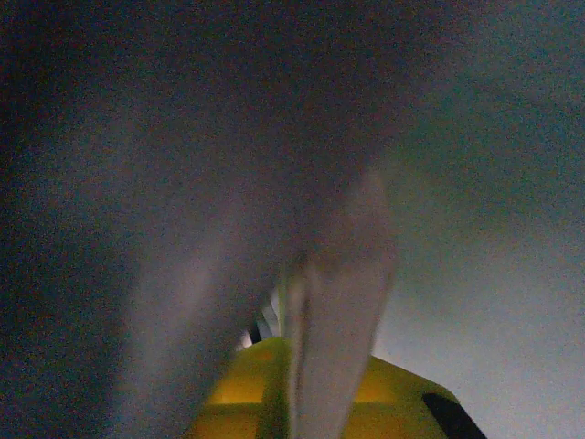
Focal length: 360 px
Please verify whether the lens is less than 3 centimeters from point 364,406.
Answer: no
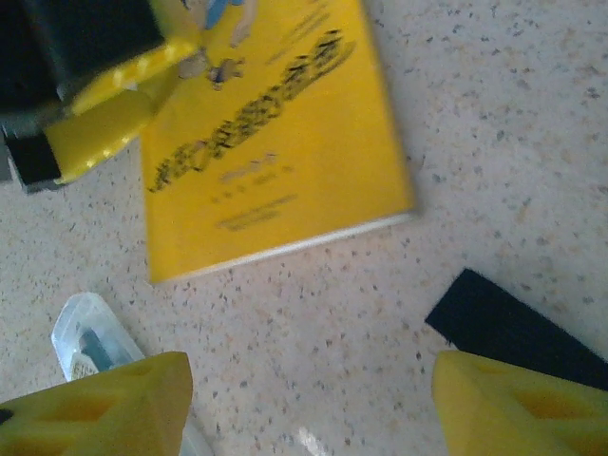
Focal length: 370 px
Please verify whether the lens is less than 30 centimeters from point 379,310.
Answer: yes
